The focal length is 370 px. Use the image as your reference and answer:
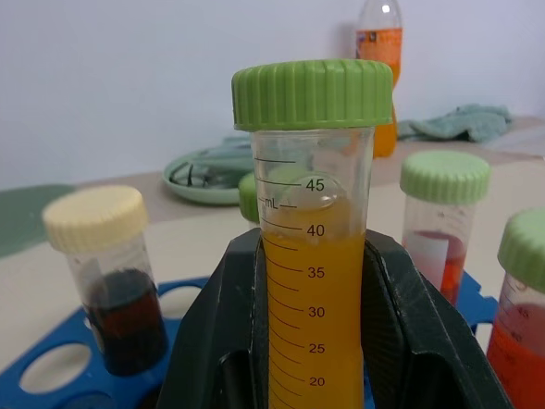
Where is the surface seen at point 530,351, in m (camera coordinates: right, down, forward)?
(0.076, 0.044, 0.106)

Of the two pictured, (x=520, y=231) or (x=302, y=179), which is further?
(x=520, y=231)

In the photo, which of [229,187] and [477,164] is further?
[229,187]

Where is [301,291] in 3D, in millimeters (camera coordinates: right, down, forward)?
(7, 20, 82)

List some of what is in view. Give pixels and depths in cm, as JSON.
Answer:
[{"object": "yellow-orange test tube", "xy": [311, 291], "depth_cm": 8.2}, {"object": "cream cap", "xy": [95, 219], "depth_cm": 13.7}]

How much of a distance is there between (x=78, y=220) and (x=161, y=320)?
61mm

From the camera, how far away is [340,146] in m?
0.074

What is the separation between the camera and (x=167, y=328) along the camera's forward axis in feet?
0.611

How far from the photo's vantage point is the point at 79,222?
0.446ft

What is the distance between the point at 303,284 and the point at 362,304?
1.5 centimetres

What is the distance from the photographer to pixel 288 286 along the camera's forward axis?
0.084m

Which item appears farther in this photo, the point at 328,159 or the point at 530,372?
the point at 530,372

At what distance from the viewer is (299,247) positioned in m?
0.080

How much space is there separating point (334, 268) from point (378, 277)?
0.011 metres

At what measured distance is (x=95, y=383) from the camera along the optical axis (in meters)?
0.157

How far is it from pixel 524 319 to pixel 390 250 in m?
0.058

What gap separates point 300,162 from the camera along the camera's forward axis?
75mm

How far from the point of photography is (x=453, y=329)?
0.061 metres
